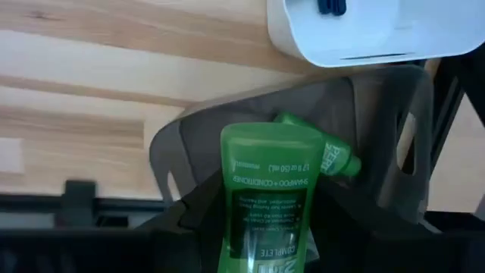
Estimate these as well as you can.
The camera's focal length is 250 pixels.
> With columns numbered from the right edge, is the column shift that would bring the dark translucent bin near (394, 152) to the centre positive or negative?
positive
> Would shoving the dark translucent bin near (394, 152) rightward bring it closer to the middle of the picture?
no
